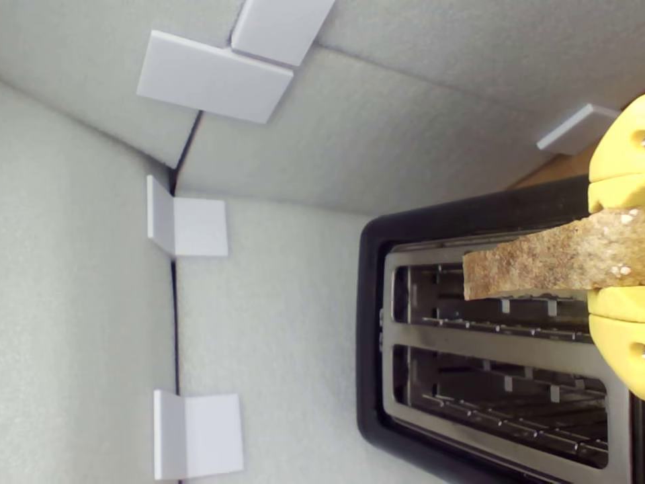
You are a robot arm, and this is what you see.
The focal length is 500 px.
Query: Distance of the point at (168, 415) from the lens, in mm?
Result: 434mm
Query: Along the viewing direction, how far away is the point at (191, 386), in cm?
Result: 47.6cm
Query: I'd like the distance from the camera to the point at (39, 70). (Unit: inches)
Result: 15.7in
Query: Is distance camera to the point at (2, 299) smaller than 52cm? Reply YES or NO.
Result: YES
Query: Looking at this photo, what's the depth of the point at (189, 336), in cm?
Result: 49.6cm
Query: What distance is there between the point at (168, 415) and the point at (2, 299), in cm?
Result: 17.1cm
